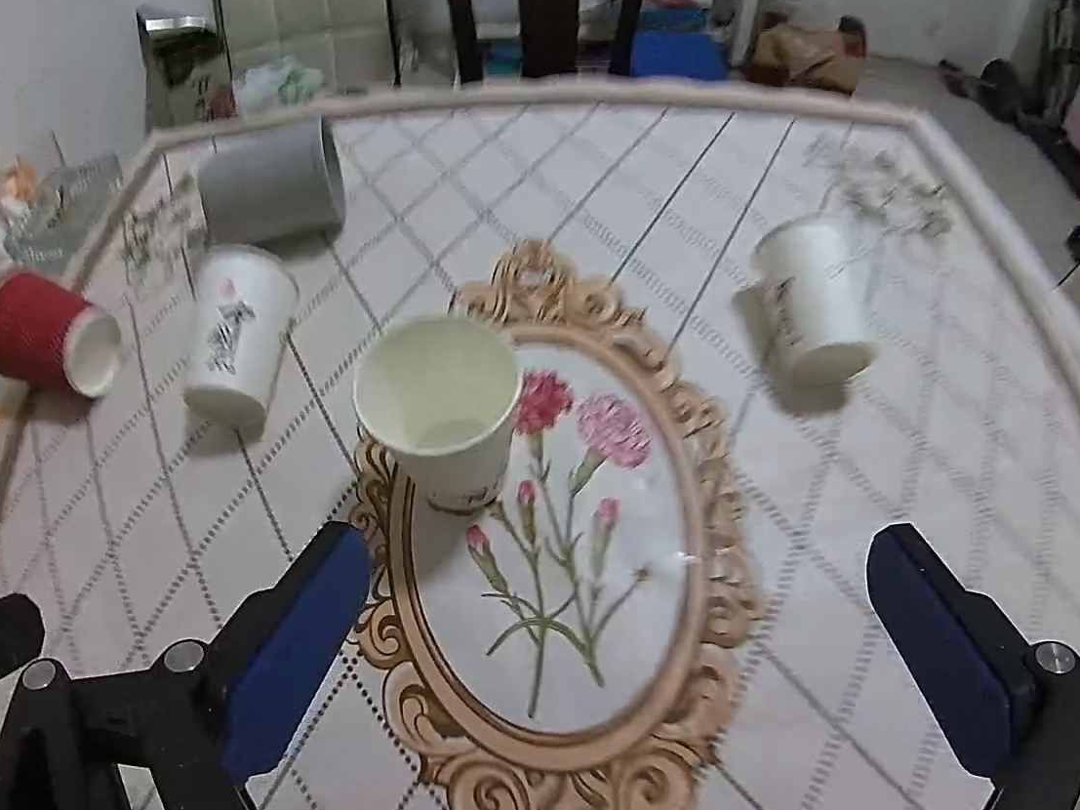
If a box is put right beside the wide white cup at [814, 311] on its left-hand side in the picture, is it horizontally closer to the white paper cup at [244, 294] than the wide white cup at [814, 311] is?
Yes.
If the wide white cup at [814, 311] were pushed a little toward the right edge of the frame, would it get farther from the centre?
Yes.
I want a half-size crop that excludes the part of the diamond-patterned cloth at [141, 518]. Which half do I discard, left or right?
Left.
